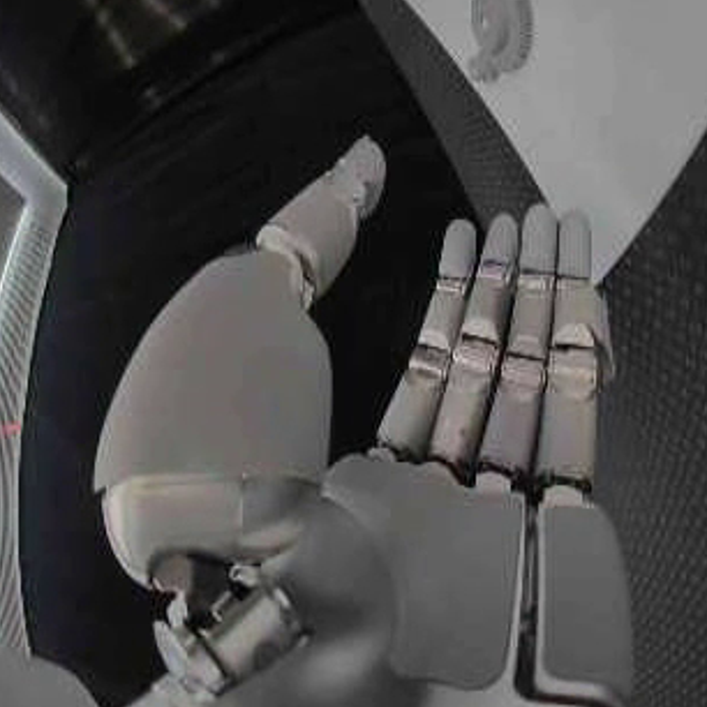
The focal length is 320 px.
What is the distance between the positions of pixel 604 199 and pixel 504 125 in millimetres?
114

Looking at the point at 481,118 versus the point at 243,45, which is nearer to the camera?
the point at 481,118

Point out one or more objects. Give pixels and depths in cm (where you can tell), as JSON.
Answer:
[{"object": "gear", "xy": [500, 15], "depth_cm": 13.8}, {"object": "board", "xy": [703, 70]}]

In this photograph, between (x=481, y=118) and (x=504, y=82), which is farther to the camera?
(x=481, y=118)

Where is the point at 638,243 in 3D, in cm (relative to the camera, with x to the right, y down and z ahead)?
(16.2, -4.1, 12.8)

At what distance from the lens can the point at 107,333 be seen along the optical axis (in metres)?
0.960

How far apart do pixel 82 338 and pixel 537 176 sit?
146.3 centimetres

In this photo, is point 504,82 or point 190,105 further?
point 190,105

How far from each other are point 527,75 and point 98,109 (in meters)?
2.186

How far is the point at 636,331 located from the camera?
5.96 inches

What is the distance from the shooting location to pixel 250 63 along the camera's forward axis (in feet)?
4.223

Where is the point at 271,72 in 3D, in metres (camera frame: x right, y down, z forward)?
(-0.407, -1.058, 1.205)

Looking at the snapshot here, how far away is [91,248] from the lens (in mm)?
1135

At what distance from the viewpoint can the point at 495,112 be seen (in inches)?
8.69

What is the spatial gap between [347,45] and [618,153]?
58.99 inches

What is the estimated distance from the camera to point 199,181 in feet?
3.550

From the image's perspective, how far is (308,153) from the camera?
98.9 cm

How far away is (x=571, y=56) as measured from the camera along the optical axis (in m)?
0.115
